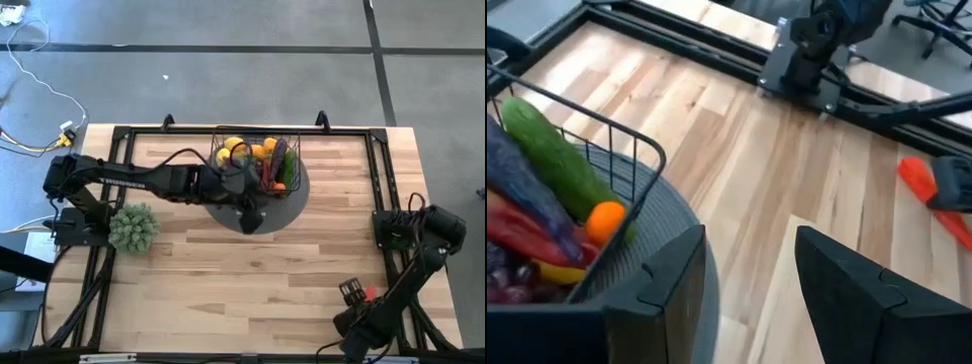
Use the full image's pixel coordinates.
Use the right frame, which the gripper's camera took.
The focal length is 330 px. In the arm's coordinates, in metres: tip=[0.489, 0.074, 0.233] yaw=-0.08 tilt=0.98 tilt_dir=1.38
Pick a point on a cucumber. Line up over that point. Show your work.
Cucumber: at (558, 162)
Spot straight below the gripper: (695, 355)
Error right in the image: about -0.135 m
Error up in the image: about 0.134 m
Image right, in the arm's axes = (cos(yaw), sin(yaw)) = (cos(-0.08), sin(-0.08)) = (0.997, -0.080)
Image up, in the arm's axes = (-sin(yaw), cos(yaw)) = (0.080, 0.997)
Move = error right * image right + error up * image up = -0.135 * (0.997, -0.080) + 0.134 * (0.080, 0.997) = (-0.124, 0.144) m
New position = tip + move = (0.489, 0.074) + (-0.124, 0.144) = (0.365, 0.218) m
Length of the move = sqrt((-0.124)^2 + 0.144^2) = 0.190 m
Lined up before the move (within 0.02 m)? 0.190 >= 0.02, so no
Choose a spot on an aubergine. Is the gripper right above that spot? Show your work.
Aubergine: at (487, 157)
Spot straight below the gripper: (695, 355)
Error right in the image: about -0.176 m
Error up in the image: about 0.112 m
Image right, in the arm's axes = (cos(yaw), sin(yaw)) = (cos(-0.08), sin(-0.08)) = (0.997, -0.080)
Image up, in the arm's axes = (-sin(yaw), cos(yaw)) = (0.080, 0.997)
Move = error right * image right + error up * image up = -0.176 * (0.997, -0.080) + 0.112 * (0.080, 0.997) = (-0.167, 0.126) m
New position = tip + move = (0.489, 0.074) + (-0.167, 0.126) = (0.322, 0.200) m
Length of the move = sqrt((-0.167)^2 + 0.126^2) = 0.209 m
Lined up (within 0.02 m)? 0.209 >= 0.02, so no
